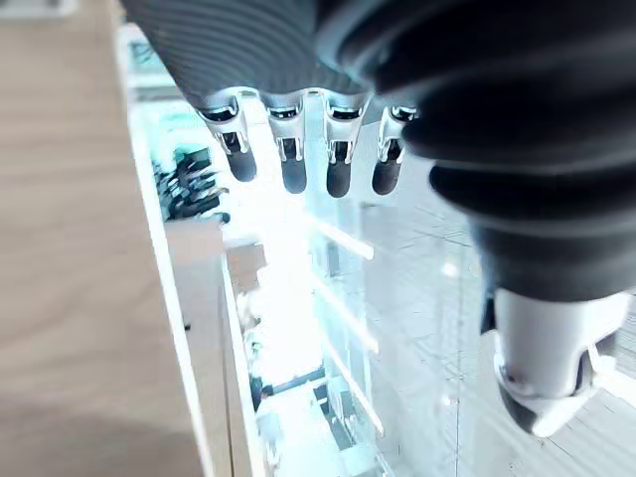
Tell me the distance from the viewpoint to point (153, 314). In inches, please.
5.5 in
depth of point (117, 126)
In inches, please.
5.0 in
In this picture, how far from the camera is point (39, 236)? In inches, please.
4.8 in
